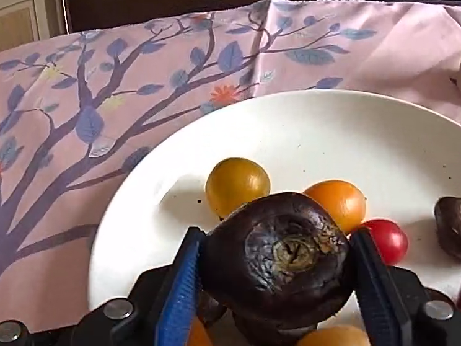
- the dark purple wrinkled fruit at x=273, y=260 grasp width: 4.0 cm
- depth to the white oval plate: 25.6 cm
